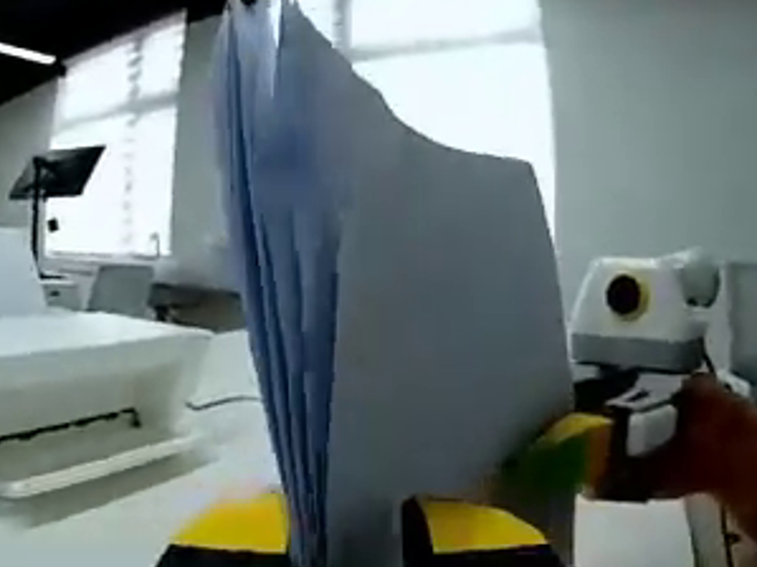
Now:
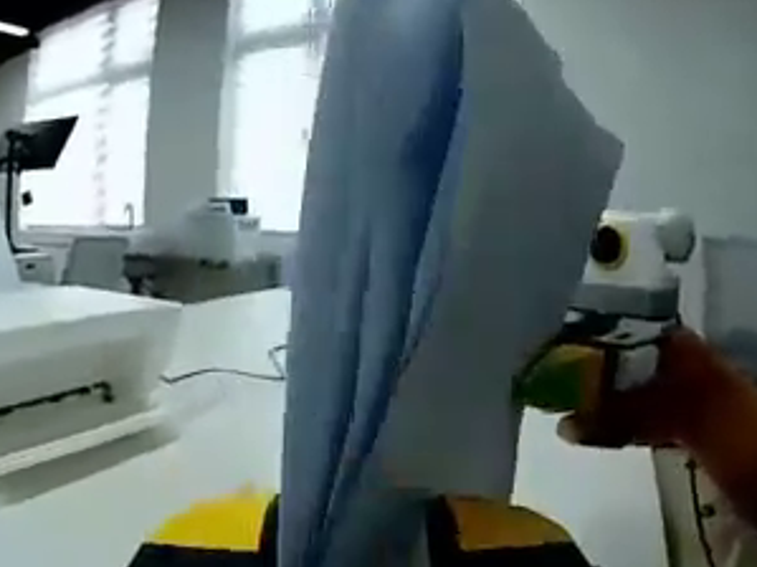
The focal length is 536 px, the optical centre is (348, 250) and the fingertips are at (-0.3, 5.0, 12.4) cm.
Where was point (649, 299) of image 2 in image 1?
[672, 351]
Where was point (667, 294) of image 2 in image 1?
[692, 345]
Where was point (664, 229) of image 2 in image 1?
[686, 272]
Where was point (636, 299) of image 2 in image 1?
[658, 351]
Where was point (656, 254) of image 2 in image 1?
[679, 300]
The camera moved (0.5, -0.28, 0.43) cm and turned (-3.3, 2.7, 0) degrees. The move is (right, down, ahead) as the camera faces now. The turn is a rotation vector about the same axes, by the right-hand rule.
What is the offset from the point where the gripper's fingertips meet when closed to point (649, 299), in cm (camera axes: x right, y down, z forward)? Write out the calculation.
Match in image 1: (672, 351)
Lens distortion: too large to triangulate
Estimated depth ≈ 27.5 cm
Right of the camera ≈ 17.5 cm
Down from the camera ≈ 2.9 cm
Offset = (right, down, depth) - fingertips = (17.5, 2.9, 27.5) - (-0.3, 5.0, 12.4) = (17.8, -2.1, 15.1) cm
Would the fingertips close on that exact spot? no
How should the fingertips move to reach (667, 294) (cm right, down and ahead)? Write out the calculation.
Match in image 1: (692, 345)
Lens distortion: too large to triangulate
Estimated depth ≈ 27.5 cm
Right of the camera ≈ 18.8 cm
Down from the camera ≈ 2.6 cm
Offset = (right, down, depth) - fingertips = (18.8, 2.6, 27.5) - (-0.3, 5.0, 12.4) = (19.1, -2.4, 15.1) cm
Would the fingertips close on that exact spot? no
